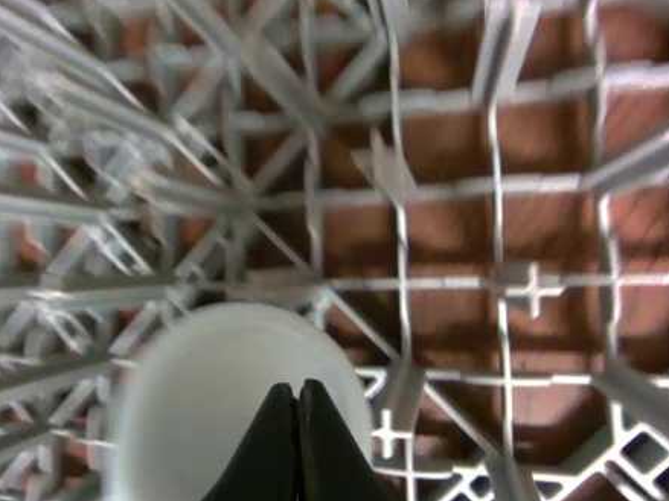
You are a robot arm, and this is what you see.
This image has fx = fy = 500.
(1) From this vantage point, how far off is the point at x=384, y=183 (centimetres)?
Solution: 18.4 cm
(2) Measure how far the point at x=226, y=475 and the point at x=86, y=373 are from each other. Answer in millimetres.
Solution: 198 mm
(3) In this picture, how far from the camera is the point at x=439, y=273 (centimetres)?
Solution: 22.0 cm
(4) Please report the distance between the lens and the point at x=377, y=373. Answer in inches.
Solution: 8.5 in
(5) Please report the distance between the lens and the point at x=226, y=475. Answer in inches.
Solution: 2.4 in
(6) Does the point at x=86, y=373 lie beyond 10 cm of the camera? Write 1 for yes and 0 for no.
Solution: 1
